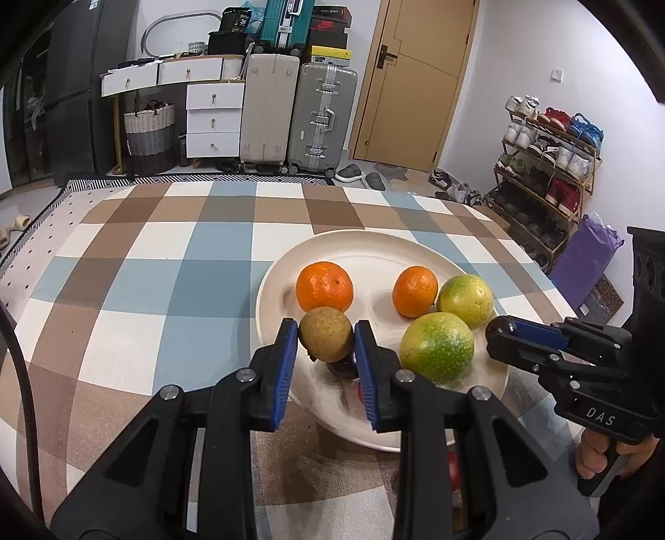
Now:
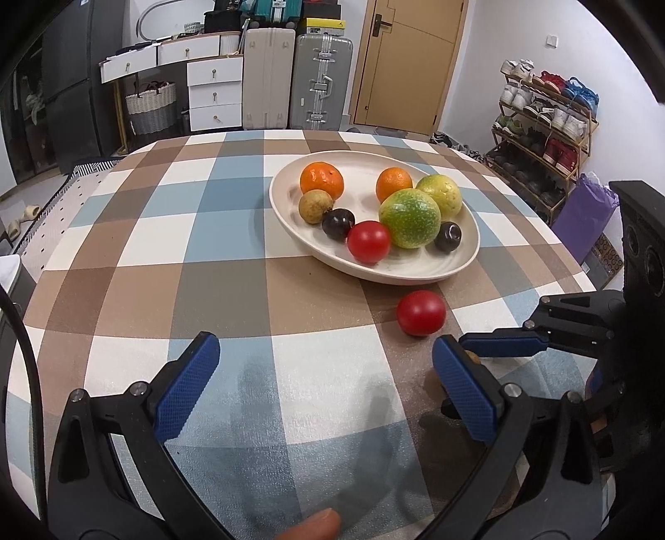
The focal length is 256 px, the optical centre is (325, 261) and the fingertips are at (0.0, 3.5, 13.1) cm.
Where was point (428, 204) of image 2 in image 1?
[462, 340]
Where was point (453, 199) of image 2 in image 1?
[487, 310]
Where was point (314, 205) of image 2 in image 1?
[318, 336]
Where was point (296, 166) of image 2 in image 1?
[294, 257]
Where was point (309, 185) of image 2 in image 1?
[310, 301]
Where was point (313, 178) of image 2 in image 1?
[315, 291]
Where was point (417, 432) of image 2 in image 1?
out of view
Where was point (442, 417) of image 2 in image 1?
out of view
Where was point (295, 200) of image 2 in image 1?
[289, 307]
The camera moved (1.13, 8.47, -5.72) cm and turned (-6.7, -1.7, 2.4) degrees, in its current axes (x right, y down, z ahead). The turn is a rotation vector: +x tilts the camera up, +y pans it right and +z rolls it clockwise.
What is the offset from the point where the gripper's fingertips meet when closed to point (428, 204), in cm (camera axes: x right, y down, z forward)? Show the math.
Same point in image 1: (462, 340)
Lens distortion: too large to triangulate
Estimated depth ≈ 21.3 cm
Right of the camera ≈ 9.2 cm
Down from the camera ≈ -5.1 cm
Offset = (right, down, depth) - fingertips = (9.2, -5.1, 21.3) - (0.0, 3.5, 13.1) = (9.2, -8.6, 8.2) cm
Would the fingertips close on that exact spot? no
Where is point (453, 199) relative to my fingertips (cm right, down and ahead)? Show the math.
Same point in image 1: (487, 310)
Lens distortion: too large to triangulate
Estimated depth ≈ 25.4 cm
Right of the camera ≈ 14.3 cm
Down from the camera ≈ -6.9 cm
Offset = (right, down, depth) - fingertips = (14.3, -6.9, 25.4) - (0.0, 3.5, 13.1) = (14.3, -10.4, 12.3) cm
Would the fingertips close on that exact spot? no
